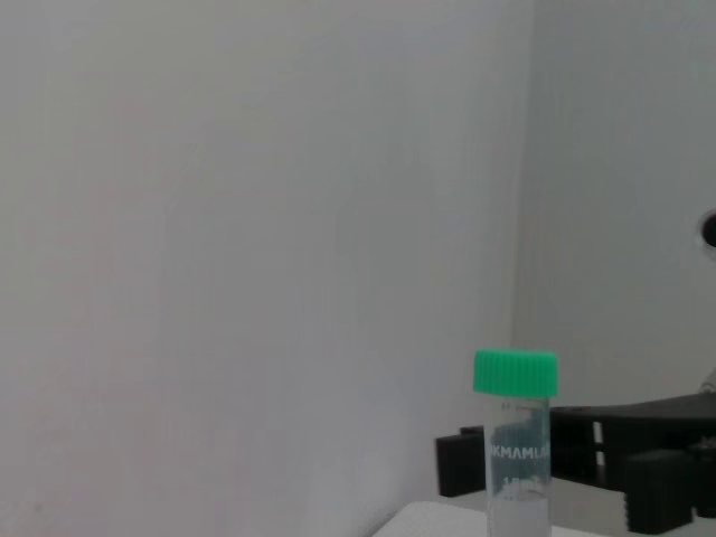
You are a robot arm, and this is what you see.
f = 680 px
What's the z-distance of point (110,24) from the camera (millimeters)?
That's 369 mm.
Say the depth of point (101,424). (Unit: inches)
Maybe 15.1 in.
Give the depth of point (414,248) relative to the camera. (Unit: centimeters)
It's roughly 69.4 cm from the lens.
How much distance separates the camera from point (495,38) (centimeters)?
Around 83.3 cm.
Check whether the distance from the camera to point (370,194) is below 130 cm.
Yes.
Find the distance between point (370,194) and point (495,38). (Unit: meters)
I'd say 0.344 m.
